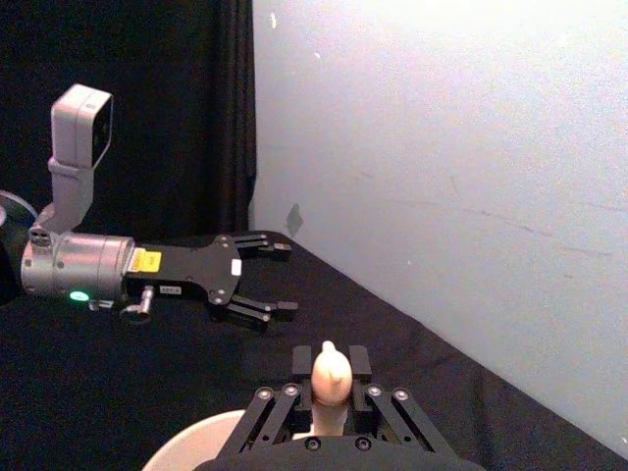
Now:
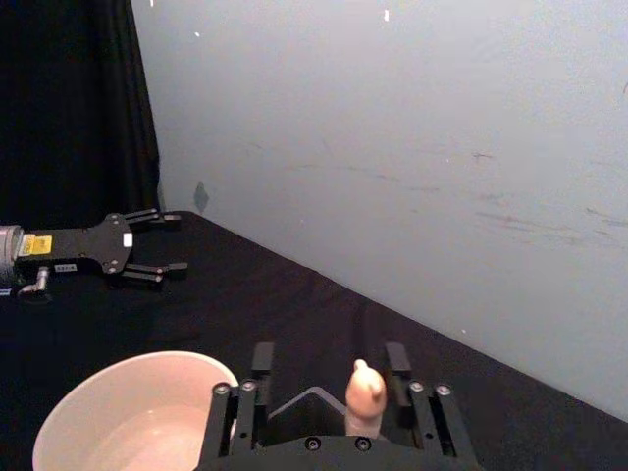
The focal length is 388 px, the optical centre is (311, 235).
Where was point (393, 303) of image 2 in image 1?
[518, 379]
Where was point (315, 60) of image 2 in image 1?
[454, 88]
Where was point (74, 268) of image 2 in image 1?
[178, 291]
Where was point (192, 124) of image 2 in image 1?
[297, 145]
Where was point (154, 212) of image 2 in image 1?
[264, 238]
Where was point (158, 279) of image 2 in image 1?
[265, 318]
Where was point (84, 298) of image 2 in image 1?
[174, 314]
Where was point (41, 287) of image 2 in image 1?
[145, 309]
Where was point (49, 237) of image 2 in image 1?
[158, 254]
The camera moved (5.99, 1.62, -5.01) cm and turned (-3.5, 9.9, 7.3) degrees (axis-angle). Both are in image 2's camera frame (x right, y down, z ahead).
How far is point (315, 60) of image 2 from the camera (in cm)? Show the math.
Same point in image 1: (454, 88)
Lens distortion: small
With the camera's turn undone = (454, 88) rotated by (3.5, -9.9, -7.3) degrees = (364, 55)
Parallax in x = 364 - 315 = 49 px
Pixels from centre = 364 - 311 = 53 px
Depth = (focal length × move right - pixels from centre × move ahead) / parallax = (388 × 5.99 - 53 × (-5.01)) / 49 = (2324.12 - (-265.53)) / 49 = 2589.65 / 49 = 52.9 cm
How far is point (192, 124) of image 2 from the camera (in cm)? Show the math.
Same point in image 1: (297, 145)
Lens distortion: small
With the camera's turn undone = (297, 145) rotated by (3.5, -9.9, -7.3) degrees = (215, 124)
Parallax in x = 215 - 192 = 23 px
Pixels from centre = 215 - 311 = -96 px
Depth = (focal length × move right - pixels from centre × move ahead) / parallax = (388 × 5.99 - (-96) × (-5.01)) / 23 = (2324.12 - 480.96) / 23 = 1843.16 / 23 = 80.1 cm
